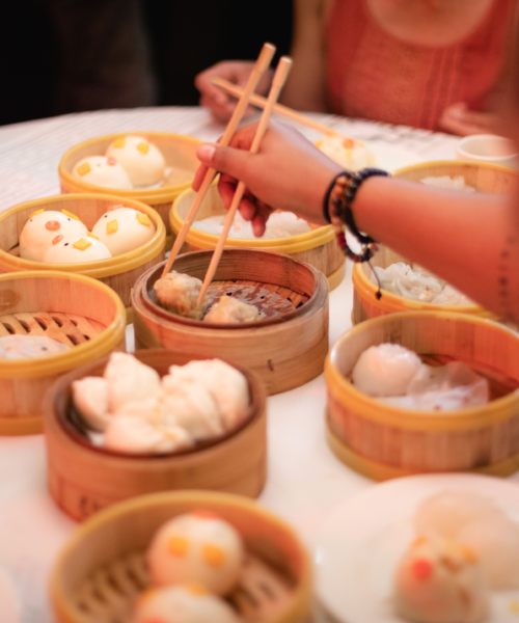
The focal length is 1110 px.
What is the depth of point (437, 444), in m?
0.786
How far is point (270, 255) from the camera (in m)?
1.019
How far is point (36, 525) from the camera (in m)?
0.778
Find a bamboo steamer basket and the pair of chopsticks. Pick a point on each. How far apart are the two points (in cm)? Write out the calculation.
Bamboo steamer basket: pixel (147, 473), depth: about 73.3 cm
Pair of chopsticks: pixel (224, 141), depth: about 95.8 cm
Offset in the image plane: about 25.8 cm
Depth offset = 95.8 - 73.3 = 22.5 cm
Total distance = sqrt(offset in the image plane^2 + depth offset^2) = sqrt(25.8^2 + 22.5^2) = 34.2 cm
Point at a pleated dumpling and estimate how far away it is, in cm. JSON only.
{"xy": [218, 386], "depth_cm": 79.0}
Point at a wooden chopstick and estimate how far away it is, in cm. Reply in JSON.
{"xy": [240, 187], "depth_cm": 92.6}
